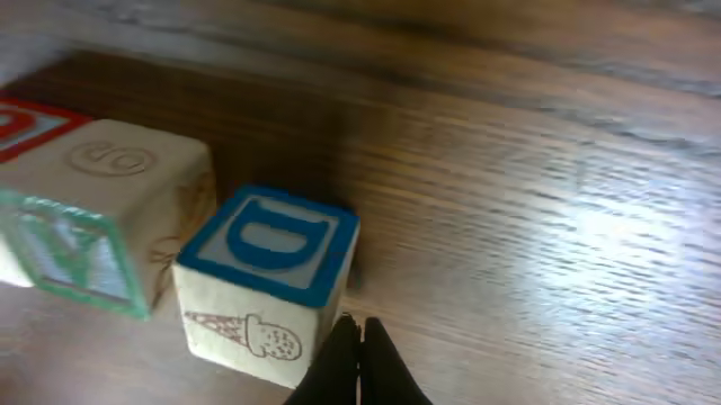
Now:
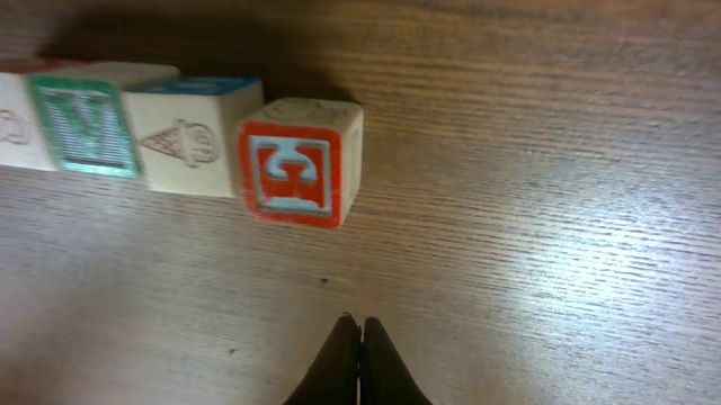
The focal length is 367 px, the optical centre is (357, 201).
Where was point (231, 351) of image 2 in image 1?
out of view
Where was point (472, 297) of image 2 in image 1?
out of view
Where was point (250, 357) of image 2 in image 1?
out of view
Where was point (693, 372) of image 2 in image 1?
out of view
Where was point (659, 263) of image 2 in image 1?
out of view
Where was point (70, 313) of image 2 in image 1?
[64, 350]
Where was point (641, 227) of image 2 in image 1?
out of view
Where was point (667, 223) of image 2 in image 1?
out of view
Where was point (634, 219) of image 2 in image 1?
out of view
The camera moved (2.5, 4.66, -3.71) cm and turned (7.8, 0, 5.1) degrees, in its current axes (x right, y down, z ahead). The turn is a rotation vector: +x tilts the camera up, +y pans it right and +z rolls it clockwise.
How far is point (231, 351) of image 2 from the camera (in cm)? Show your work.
Same point in image 1: out of view, so can't triangulate
Estimated depth ≈ 19.1 cm
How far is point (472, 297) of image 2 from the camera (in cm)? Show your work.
Same point in image 1: out of view, so can't triangulate
Estimated depth ≈ 14.6 cm
